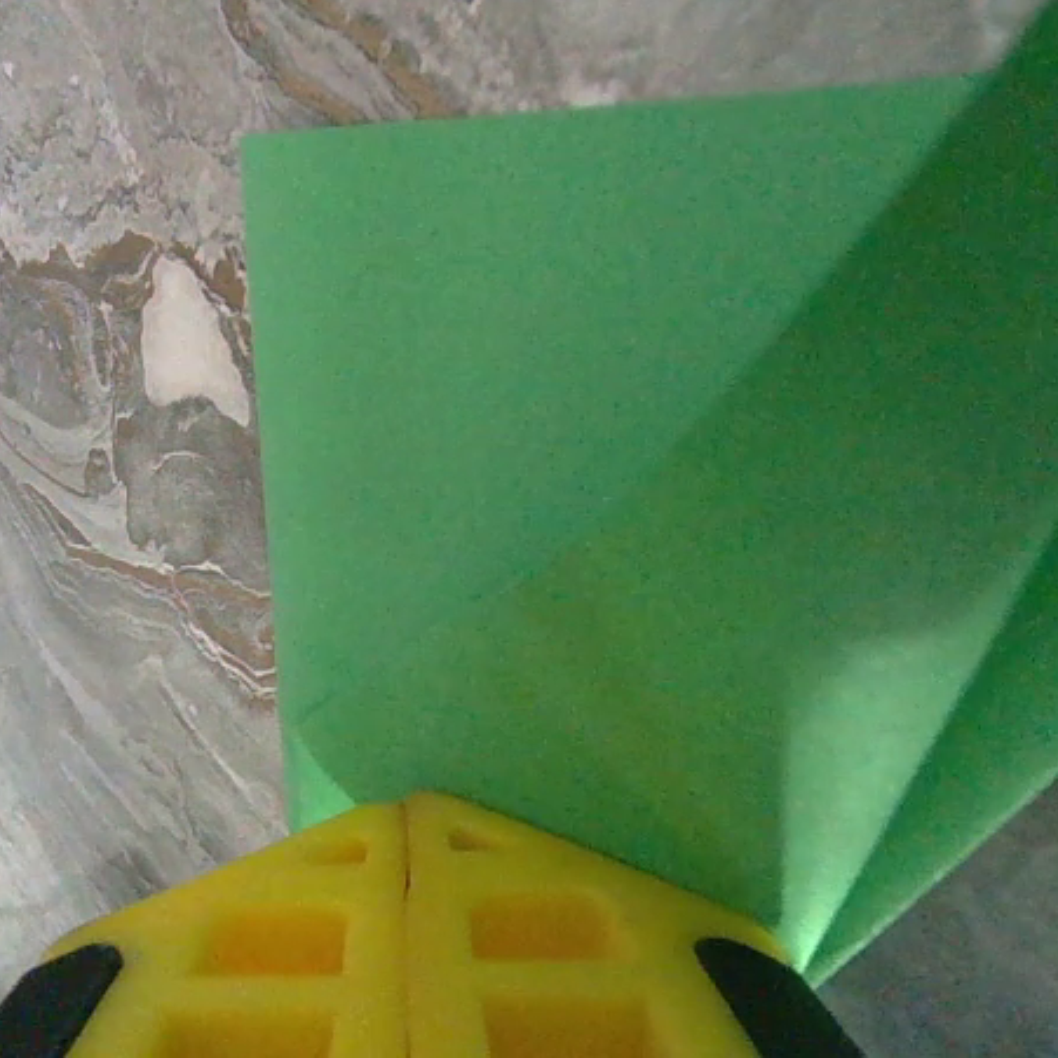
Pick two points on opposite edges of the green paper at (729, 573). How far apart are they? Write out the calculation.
Actual size ≈ 5.6 cm
Edge pixels: (697, 100), (753, 912)
Apparent size = sqrt((753 - 697)^2 + (912 - 100)^2) = 814 px
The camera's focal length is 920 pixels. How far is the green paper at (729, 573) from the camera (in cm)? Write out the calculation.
Distance from the camera = focal length * actual size / apparent size = 920 * 5.6 / 814 = 6.3 cm
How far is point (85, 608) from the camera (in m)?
0.145
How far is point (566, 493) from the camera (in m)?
0.068
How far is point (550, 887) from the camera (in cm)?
7.2
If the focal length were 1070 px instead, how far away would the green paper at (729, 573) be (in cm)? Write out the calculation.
Distance from the camera = focal length * actual size / apparent size = 1070 * 5.6 / 814 = 7.4 cm
